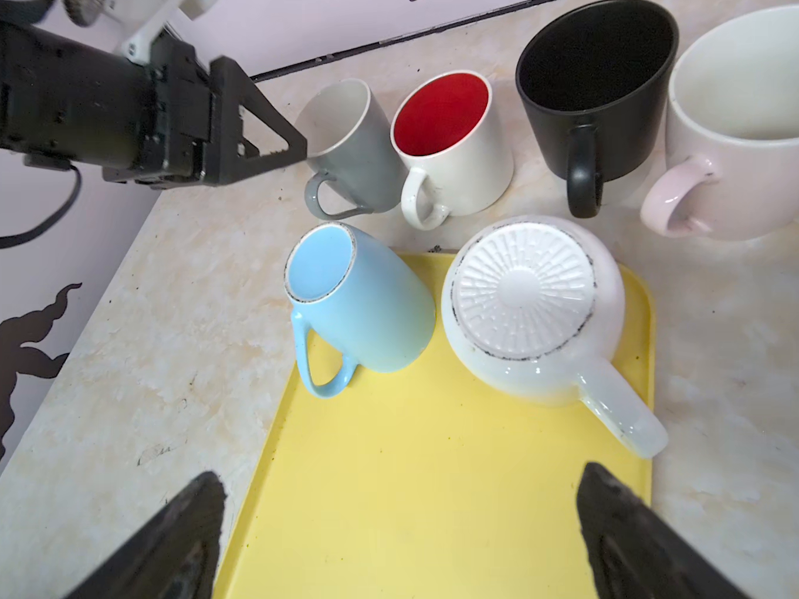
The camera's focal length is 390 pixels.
Would choosing the grey mug at pixel <354, 142> be an error if the request was for whichever of the grey mug at pixel <354, 142> and the black mug at pixel <596, 61> is further right in the image?
yes
To approach the grey mug at pixel <354, 142> from the side facing the black mug at pixel <596, 61>, do I come in from the left or right, in the camera view?
right
Scanning this photo from top to bottom, which do you reach first, the blue mug at pixel <362, 298> or the black mug at pixel <596, 61>?
the black mug
